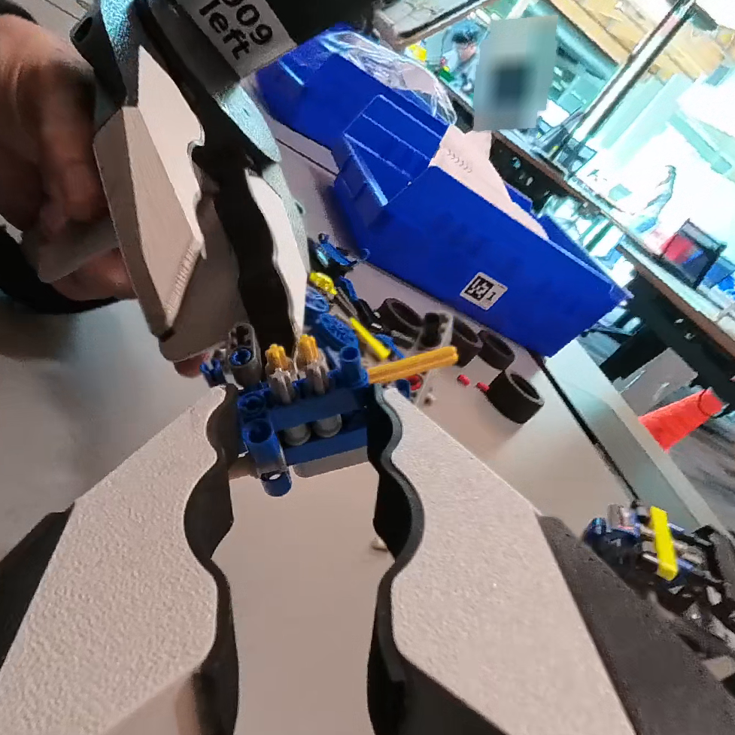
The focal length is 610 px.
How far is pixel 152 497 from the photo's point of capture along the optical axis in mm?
91

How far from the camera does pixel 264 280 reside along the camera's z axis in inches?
7.60

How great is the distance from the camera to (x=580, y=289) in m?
0.660

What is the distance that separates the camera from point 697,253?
4.438m

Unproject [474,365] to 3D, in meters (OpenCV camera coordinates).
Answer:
(0.089, 0.006, 0.555)

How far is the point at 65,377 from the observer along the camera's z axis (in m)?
0.237

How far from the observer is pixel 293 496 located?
0.268 metres

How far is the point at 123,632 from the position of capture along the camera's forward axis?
0.220 ft

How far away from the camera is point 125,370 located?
26.3 cm

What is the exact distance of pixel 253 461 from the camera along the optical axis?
13.7 centimetres
